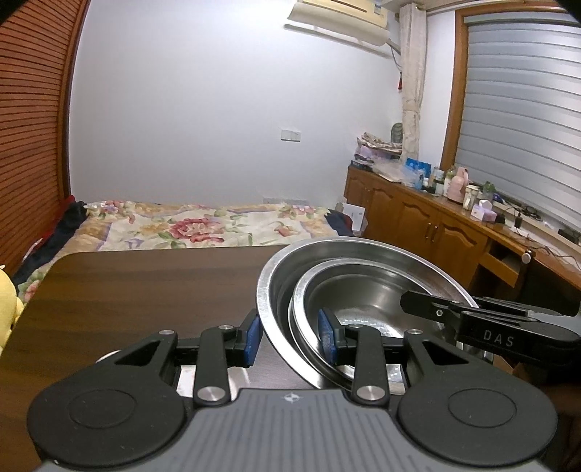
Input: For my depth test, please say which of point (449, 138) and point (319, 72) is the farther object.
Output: Point (319, 72).
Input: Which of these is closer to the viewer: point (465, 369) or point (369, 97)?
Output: Point (465, 369).
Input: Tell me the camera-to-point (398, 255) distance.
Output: Approximately 0.22 m.
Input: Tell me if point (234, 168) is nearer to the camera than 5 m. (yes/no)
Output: Yes.
